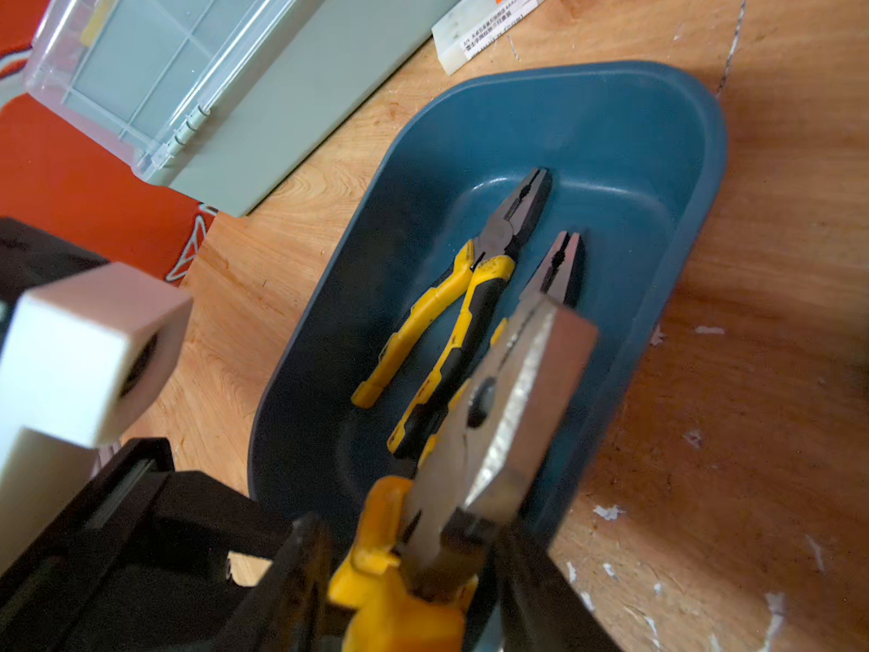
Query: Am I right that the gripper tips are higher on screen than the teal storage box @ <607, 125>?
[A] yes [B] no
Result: B
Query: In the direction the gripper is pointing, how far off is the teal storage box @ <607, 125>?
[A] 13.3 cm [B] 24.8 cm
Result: A
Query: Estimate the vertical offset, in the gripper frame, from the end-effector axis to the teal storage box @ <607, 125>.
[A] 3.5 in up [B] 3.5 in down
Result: A
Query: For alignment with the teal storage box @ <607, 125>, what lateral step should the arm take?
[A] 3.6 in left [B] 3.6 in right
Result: B
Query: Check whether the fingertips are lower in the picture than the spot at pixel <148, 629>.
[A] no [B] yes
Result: A
